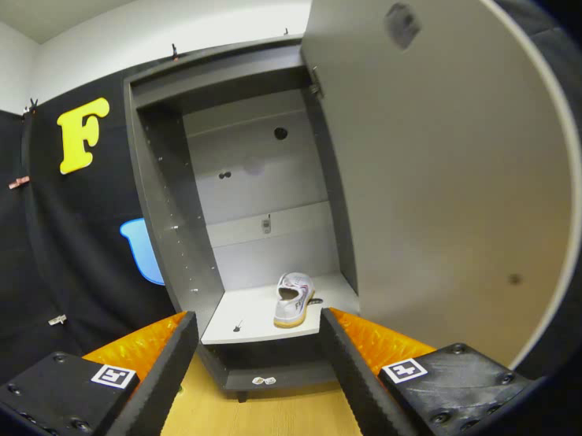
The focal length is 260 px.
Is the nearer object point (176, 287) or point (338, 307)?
point (176, 287)

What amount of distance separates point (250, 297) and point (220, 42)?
1097mm

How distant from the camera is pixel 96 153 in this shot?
0.719 meters

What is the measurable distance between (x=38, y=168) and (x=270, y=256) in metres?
1.035

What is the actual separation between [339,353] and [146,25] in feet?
4.630

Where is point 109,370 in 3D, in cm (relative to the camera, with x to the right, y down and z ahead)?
(-6.5, 6.9, 6.2)

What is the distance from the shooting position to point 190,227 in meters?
0.584

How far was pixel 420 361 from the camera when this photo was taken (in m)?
0.076

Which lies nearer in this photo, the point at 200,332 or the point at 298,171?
the point at 200,332

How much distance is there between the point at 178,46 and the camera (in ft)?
2.514

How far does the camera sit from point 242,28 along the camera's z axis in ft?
2.641

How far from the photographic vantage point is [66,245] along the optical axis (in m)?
0.719

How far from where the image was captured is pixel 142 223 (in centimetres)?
78.3

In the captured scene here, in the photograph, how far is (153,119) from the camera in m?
0.457

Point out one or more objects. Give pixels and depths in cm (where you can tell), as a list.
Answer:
- floor (259,430)
- bottom shelf (252,319): 55.4 cm
- shoe cabinet (174,227): 49.3 cm

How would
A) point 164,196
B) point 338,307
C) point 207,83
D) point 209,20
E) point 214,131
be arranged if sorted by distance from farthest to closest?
point 209,20 → point 214,131 → point 338,307 → point 164,196 → point 207,83

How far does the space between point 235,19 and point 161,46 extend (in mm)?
355

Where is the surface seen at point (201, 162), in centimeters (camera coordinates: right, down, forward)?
(-24.7, -17.7, 67.1)
